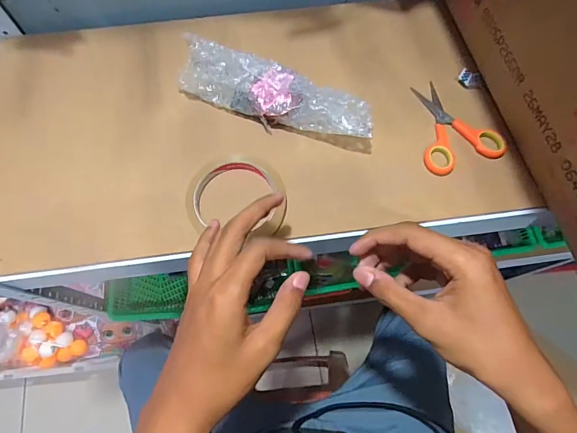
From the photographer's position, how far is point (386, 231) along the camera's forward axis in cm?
26.9

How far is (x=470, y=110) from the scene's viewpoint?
1.339ft

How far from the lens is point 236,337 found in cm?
23.1

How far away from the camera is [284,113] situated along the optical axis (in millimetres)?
374

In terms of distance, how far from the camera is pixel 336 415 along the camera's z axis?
49.0 cm

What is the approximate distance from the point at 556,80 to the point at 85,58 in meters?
0.485

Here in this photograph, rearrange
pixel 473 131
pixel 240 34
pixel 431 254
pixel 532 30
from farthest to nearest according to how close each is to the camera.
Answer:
pixel 240 34 → pixel 473 131 → pixel 532 30 → pixel 431 254

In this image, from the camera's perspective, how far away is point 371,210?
0.376m

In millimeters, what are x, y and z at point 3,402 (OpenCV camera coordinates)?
(-778, 507, 972)

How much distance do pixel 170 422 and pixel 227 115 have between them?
29.9 cm

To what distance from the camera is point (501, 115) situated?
1.319 feet

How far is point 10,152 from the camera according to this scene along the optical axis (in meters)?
0.373

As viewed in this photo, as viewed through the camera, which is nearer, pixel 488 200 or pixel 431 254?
pixel 431 254

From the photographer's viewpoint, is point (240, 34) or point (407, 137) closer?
point (407, 137)

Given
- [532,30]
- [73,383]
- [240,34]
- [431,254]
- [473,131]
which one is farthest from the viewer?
[73,383]

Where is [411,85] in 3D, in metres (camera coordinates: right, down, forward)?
(0.138, -0.147, 0.421)

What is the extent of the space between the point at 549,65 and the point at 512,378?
270 millimetres

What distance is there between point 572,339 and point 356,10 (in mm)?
1199

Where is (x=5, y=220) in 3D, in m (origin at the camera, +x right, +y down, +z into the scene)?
(-0.282, 0.004, 0.355)

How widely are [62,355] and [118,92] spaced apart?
81.5 cm

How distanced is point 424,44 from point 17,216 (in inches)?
19.02

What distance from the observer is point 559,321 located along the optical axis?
1.168 m
